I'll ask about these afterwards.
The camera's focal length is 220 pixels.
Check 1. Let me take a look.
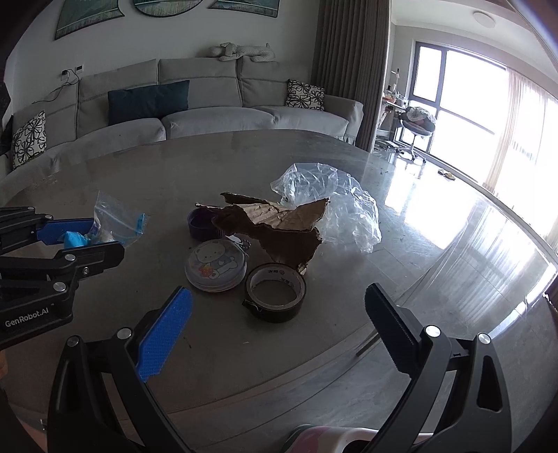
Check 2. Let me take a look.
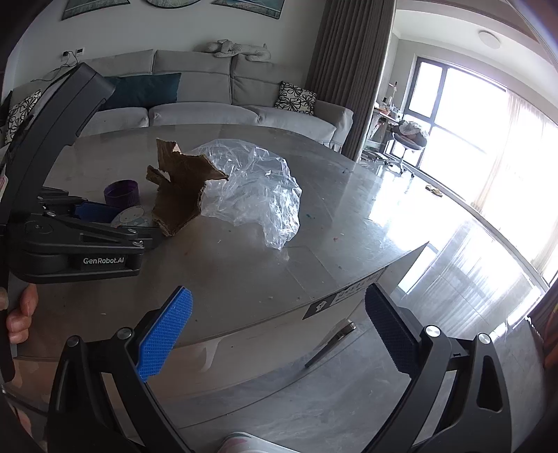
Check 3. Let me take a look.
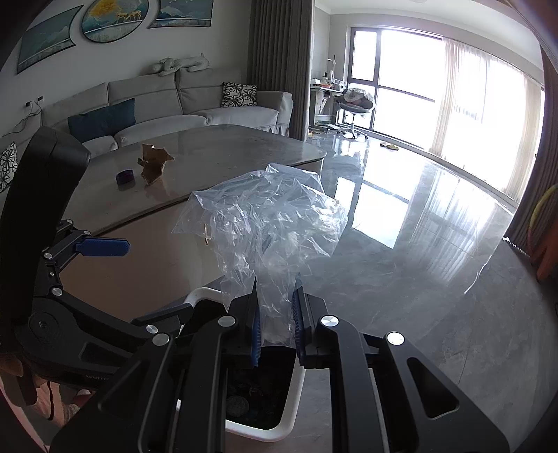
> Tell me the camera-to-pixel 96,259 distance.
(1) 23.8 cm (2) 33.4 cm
1
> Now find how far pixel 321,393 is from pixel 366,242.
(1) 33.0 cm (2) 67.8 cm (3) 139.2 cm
2
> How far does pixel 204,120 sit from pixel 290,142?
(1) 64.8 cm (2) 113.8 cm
2
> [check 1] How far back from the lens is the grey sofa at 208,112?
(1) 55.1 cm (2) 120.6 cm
2
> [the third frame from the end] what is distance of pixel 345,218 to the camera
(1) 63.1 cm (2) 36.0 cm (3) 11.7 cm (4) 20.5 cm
4
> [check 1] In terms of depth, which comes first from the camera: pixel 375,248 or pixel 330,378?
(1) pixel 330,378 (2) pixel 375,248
2
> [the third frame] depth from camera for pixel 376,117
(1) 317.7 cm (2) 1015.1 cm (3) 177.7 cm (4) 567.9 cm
1
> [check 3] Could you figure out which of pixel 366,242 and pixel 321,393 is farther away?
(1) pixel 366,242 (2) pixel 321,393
1
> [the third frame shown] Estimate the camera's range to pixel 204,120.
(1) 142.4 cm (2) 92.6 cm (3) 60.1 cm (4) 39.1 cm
1
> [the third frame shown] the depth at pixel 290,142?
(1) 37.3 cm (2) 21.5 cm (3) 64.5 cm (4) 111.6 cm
3
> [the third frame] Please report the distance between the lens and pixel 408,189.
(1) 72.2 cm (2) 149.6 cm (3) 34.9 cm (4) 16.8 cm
2
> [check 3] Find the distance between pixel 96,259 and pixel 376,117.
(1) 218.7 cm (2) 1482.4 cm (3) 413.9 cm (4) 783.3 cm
3
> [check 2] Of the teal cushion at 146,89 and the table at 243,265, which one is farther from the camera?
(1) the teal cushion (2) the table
1
